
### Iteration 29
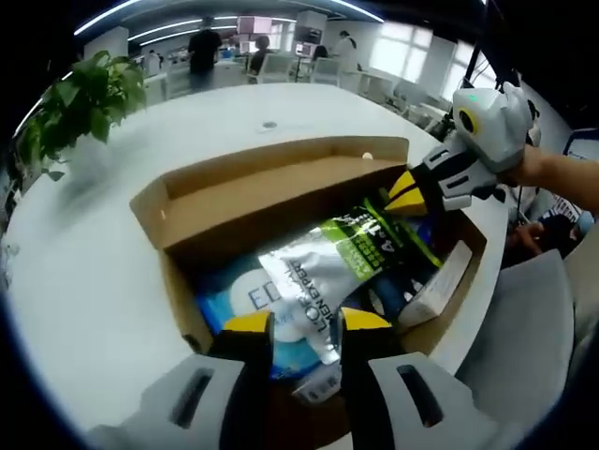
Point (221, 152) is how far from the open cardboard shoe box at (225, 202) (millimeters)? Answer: 222
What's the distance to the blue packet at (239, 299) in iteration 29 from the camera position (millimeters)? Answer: 148

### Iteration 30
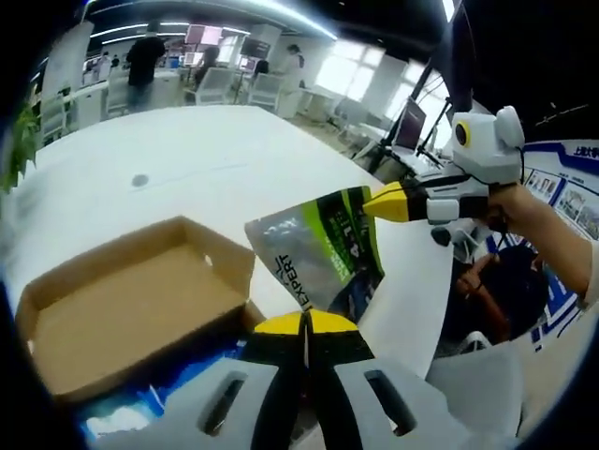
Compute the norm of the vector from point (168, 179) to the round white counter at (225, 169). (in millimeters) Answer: 133
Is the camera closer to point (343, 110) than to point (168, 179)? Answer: no
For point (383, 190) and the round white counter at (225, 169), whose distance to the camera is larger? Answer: round white counter at (225, 169)

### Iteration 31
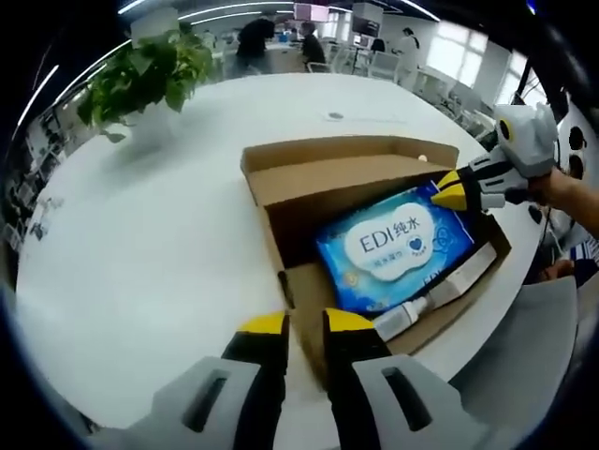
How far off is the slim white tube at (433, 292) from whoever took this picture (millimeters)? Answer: 184

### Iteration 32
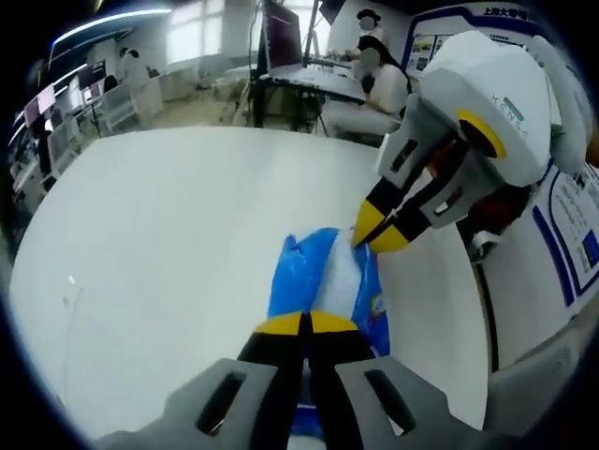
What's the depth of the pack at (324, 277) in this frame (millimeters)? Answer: 154
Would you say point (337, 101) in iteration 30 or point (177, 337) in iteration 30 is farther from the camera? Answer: point (337, 101) in iteration 30
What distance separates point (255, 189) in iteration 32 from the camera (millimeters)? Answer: 272
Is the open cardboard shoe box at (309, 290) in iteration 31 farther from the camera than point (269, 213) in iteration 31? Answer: yes
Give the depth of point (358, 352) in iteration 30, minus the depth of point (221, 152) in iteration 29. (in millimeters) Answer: -283
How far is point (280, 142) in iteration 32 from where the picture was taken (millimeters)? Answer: 371
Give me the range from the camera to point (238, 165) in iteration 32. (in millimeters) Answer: 307
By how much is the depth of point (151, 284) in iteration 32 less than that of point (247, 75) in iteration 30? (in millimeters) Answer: 2599
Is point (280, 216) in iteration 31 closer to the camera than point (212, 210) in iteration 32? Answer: yes
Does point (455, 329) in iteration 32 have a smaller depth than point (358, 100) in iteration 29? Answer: yes
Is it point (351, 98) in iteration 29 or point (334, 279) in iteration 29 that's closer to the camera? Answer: point (334, 279) in iteration 29
